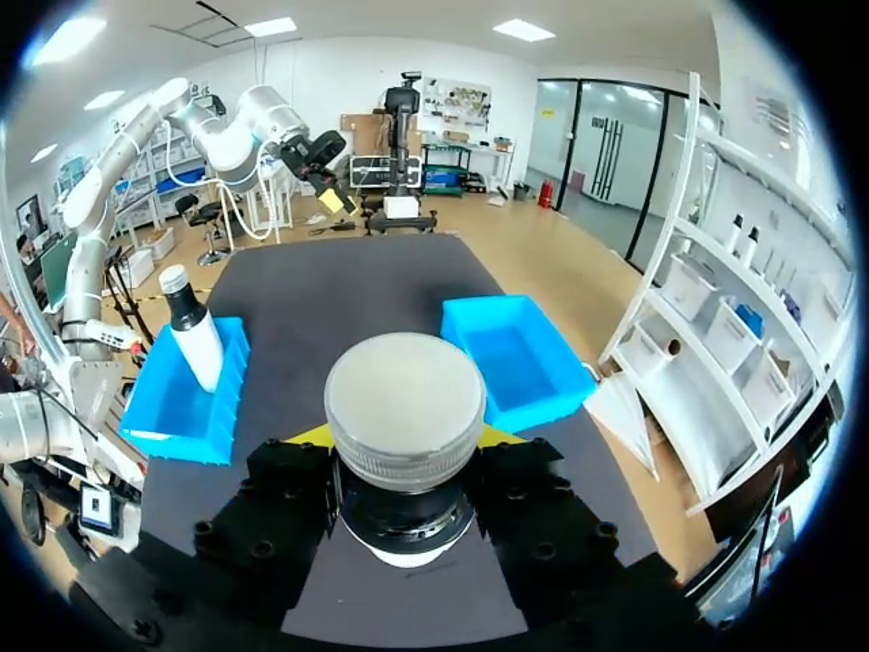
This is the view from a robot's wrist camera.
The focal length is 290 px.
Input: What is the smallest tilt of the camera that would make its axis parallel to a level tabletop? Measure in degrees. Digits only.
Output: 41
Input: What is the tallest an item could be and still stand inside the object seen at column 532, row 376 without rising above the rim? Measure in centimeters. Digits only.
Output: 6.8
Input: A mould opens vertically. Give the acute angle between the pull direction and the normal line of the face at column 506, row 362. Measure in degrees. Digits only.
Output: 2
